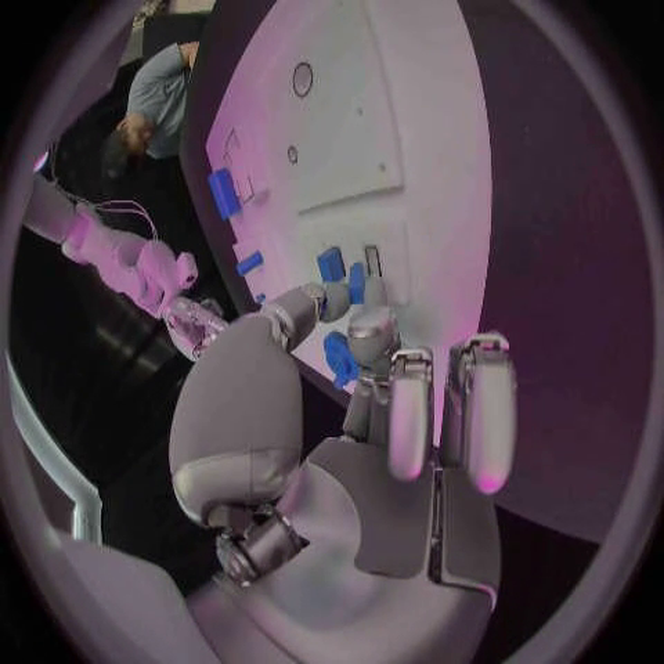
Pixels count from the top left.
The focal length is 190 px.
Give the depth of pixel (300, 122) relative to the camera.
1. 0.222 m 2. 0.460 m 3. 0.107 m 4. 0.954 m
3
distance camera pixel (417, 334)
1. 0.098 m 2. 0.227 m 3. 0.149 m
3
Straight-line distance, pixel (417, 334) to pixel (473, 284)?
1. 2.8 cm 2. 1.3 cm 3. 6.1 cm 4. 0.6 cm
3
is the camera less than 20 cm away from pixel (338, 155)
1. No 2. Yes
2
